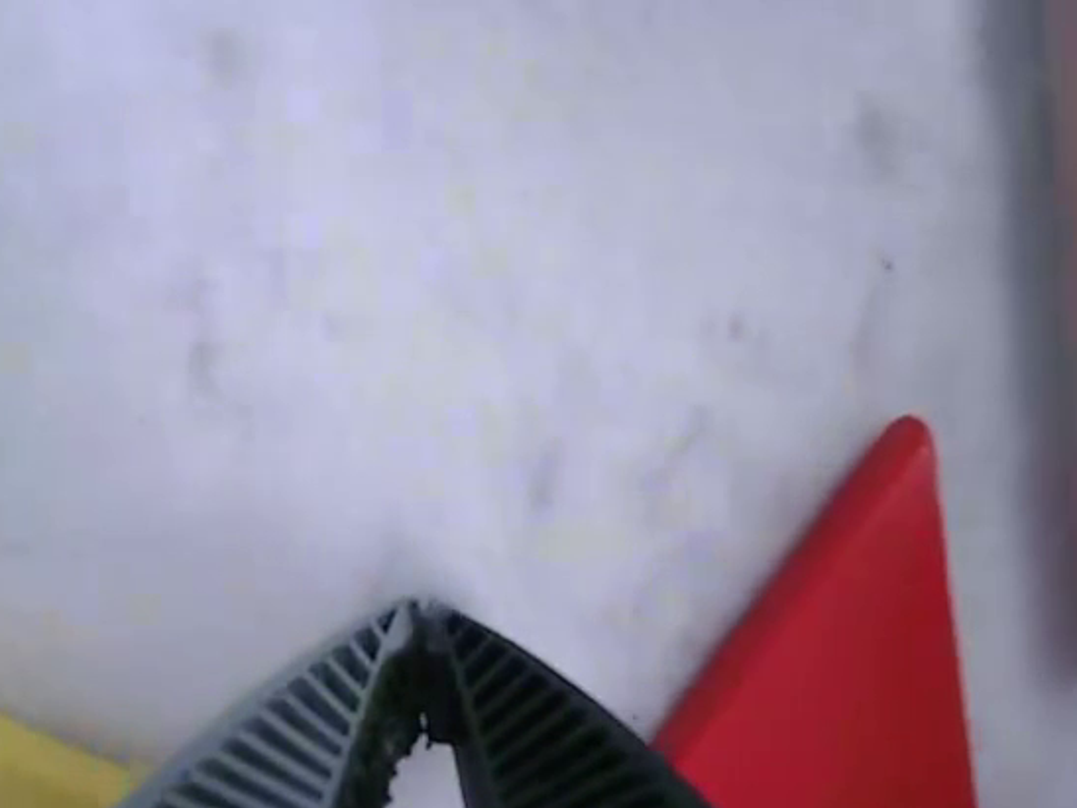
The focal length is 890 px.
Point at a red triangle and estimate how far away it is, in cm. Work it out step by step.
Position in the image: (851, 724)
Edges: (676, 711), (959, 676)
Apparent size = sqrt((959 - 676)**2 + (711 - 676)**2) = 285 px
True size ~ 3.4 cm
Depth = focal length * true size / apparent size = 890 * 3.4 / 285 = 10.6 cm
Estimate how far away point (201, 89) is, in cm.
10.1
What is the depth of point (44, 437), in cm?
11.0
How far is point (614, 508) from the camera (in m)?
0.11
